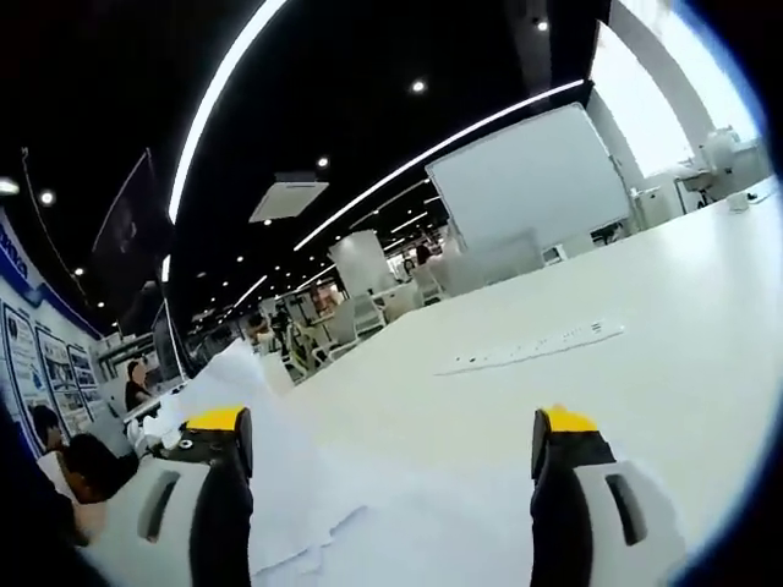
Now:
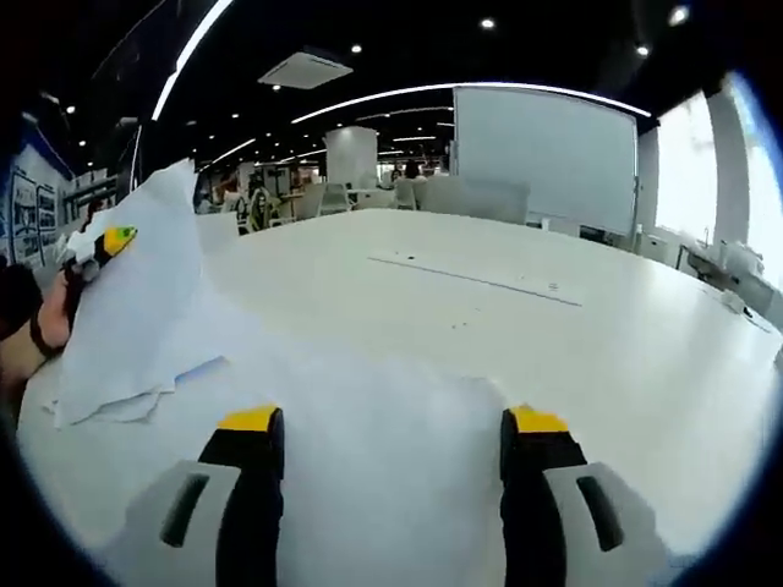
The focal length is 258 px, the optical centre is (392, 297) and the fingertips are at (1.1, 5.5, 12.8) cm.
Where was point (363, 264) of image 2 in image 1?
[433, 383]
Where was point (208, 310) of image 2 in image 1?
[327, 464]
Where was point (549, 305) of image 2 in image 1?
[600, 348]
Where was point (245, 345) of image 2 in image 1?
[379, 490]
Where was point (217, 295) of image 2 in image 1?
[321, 451]
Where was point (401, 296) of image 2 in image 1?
[483, 402]
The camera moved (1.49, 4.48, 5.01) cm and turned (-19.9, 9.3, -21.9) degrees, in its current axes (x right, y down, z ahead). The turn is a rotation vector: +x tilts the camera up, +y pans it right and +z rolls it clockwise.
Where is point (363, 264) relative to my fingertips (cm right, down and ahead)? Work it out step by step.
Same point in image 1: (433, 383)
Lens distortion: too large to triangulate
Depth ≈ 34.8 cm
Right of the camera = (x − centre x) × depth ÷ focal length = (363 − 392) × 34.8 ÷ 258 = -3.9 cm
Down from the camera = (y − centre y) × depth ÷ focal length = (264 − 297) × 34.8 ÷ 258 = -4.5 cm
From the fingertips = (right, down, depth) − fingertips = (-3.9, -4.5, 34.8) − (1.1, 5.5, 12.8) = (-5.0, -10.0, 22.0) cm
Between the fingers? no
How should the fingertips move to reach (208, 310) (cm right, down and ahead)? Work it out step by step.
Same point in image 1: (327, 464)
Lens distortion: too large to triangulate
Depth ≈ 22.7 cm
Right of the camera ≈ -19.8 cm
Down from the camera ≈ 1.4 cm
From the fingertips = (right, down, depth) − fingertips = (-19.8, 1.4, 22.7) − (1.1, 5.5, 12.8) = (-20.9, -4.1, 9.9) cm
Between the fingers? no
